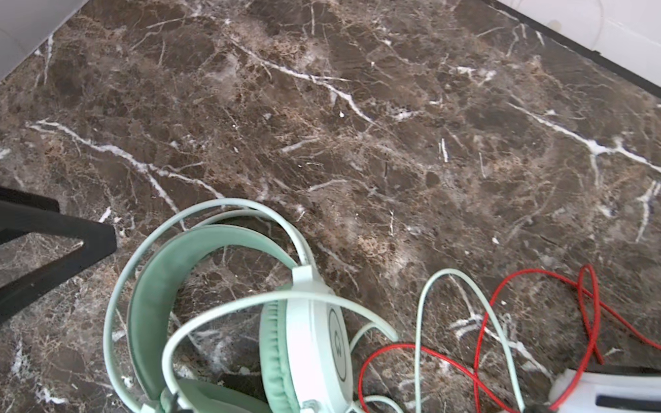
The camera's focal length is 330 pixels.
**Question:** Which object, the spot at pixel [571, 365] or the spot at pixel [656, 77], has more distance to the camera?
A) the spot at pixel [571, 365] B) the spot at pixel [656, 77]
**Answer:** B

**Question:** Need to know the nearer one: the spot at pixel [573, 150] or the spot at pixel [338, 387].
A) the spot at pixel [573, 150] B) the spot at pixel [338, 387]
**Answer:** B

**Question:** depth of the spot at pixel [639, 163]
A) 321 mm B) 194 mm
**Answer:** A

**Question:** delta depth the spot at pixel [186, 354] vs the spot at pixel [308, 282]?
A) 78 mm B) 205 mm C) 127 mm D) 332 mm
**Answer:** A

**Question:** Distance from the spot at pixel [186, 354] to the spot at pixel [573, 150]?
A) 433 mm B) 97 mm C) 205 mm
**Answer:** A

